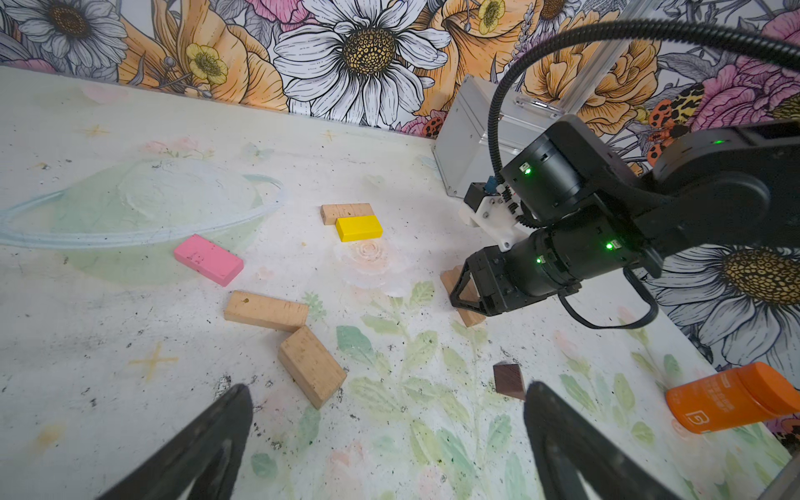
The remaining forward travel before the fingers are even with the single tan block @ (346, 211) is 32 cm.
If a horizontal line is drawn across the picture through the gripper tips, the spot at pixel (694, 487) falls below it.
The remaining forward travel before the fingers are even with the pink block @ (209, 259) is 20 cm.
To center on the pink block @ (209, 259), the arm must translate left.
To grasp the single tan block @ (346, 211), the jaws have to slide left.
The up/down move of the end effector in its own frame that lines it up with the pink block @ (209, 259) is 6 cm down.
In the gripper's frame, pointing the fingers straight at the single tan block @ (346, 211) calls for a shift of 6 cm to the left and 6 cm down.
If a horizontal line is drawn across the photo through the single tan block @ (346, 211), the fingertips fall below it.
